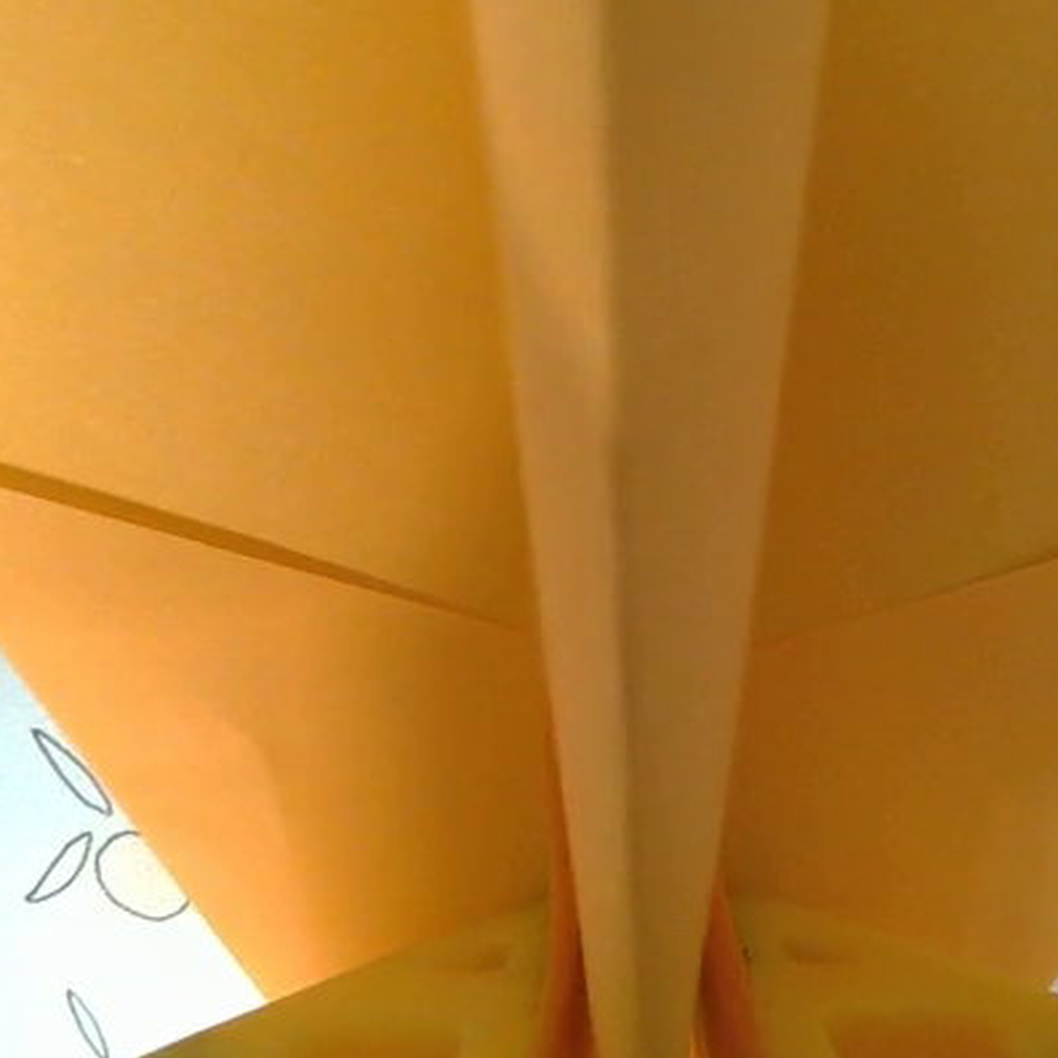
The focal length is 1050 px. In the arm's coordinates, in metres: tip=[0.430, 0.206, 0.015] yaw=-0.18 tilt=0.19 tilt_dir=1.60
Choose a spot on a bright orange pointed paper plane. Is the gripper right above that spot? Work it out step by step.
Bright orange pointed paper plane: at (254, 313)
Going straight down, the gripper lands at: (647, 947)
Error right in the picture: about -0.027 m
Error up in the picture: about 0.056 m
Picture right, in the arm's axes = (cos(yaw), sin(yaw)) = (cos(-0.18), sin(-0.18)) = (0.984, -0.179)
Picture up, in the arm's axes = (-sin(yaw), cos(yaw)) = (0.179, 0.984)
Move = error right * picture right + error up * picture up = -0.027 * (0.984, -0.179) + 0.056 * (0.179, 0.984) = (-0.017, 0.060) m
Goal = tip + move = (0.430, 0.206) + (-0.017, 0.060) = (0.413, 0.266) m
Distance to move = sqrt((-0.017)^2 + 0.060^2) = 0.062 m
Lined up (within 0.02 m)? 0.062 >= 0.02, so no
